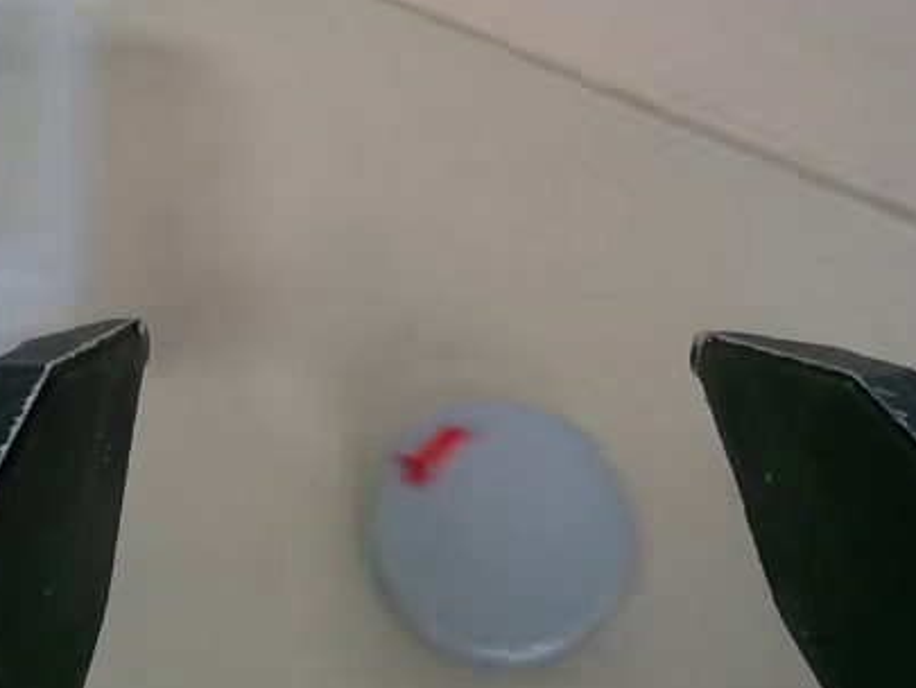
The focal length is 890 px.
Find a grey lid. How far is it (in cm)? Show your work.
Location: (500, 526)
Edges: (413, 426), (585, 636)
Span in pixels = √((585 − 413)² + (636 − 426)²) = 271 px
Actual span ≈ 4.7 cm
Depth = focal length × actual span / span in pixels = 890 × 4.7 / 271 = 15.4 cm
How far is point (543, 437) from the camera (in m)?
0.167
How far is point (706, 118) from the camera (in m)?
0.225
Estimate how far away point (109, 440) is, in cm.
8.7
